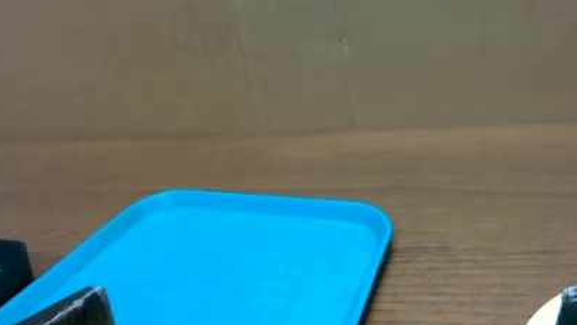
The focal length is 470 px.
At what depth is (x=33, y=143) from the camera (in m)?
0.872

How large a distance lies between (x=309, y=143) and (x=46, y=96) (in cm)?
48.9

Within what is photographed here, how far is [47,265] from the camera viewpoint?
1.614ft

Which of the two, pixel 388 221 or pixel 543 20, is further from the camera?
pixel 543 20

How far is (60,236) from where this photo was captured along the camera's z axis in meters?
0.542

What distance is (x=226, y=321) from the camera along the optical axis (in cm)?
36.3

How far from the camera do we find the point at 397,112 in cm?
60.7

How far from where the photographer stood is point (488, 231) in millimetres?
389

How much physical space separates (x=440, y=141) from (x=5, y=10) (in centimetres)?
70.5

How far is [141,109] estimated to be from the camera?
30.08 inches

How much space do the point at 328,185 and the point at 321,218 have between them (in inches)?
2.86

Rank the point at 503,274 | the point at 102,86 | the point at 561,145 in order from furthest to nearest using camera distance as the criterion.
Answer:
1. the point at 102,86
2. the point at 561,145
3. the point at 503,274

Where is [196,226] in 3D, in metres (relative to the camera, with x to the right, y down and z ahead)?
(-0.092, 0.066, 0.492)

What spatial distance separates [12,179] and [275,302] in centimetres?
54.4

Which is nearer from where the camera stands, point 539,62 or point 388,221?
point 388,221

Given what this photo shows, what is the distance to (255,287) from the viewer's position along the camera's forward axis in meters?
0.390

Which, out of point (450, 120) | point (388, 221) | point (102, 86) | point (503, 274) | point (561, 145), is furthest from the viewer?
point (102, 86)

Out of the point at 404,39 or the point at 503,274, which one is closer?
the point at 503,274

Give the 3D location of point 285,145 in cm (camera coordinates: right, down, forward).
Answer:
(-0.2, -2.4, 64.2)

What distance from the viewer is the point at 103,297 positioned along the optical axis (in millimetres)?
98

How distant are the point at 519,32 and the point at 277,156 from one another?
33.2cm

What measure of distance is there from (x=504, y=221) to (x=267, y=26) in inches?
15.35

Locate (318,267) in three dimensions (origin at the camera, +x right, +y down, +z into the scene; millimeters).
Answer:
(27, 88, 395)
